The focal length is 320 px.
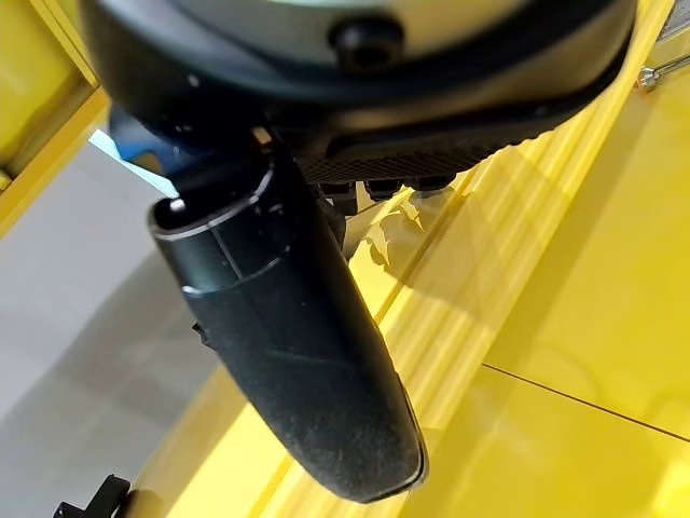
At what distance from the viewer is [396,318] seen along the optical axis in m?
0.122

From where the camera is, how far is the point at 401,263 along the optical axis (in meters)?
0.129

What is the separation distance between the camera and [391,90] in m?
0.045

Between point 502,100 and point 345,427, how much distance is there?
0.204ft

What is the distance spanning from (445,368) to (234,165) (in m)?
0.108

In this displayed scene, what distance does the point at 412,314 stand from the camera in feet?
0.402

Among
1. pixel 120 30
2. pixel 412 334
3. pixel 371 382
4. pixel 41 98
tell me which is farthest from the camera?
pixel 41 98

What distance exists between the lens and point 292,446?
0.210 feet

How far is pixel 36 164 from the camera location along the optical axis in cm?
41.0

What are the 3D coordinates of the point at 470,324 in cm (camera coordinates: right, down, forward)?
(5.0, 2.2, 12.6)

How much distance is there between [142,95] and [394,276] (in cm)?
10.0

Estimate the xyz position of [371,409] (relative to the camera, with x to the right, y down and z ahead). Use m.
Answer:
(0.006, 0.028, 0.063)

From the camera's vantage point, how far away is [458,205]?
0.135 meters

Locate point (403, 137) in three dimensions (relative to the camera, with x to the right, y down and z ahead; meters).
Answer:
(0.010, -0.021, 0.053)

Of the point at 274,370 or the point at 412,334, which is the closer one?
the point at 274,370

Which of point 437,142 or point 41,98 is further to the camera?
point 41,98

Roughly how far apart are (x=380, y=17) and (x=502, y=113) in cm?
2.4

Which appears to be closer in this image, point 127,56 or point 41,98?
point 127,56

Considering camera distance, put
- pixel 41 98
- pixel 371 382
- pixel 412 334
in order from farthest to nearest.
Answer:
pixel 41 98
pixel 412 334
pixel 371 382

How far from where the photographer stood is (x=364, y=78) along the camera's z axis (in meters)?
0.044

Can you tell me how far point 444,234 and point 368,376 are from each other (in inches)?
3.26

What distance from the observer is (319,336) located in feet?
0.179
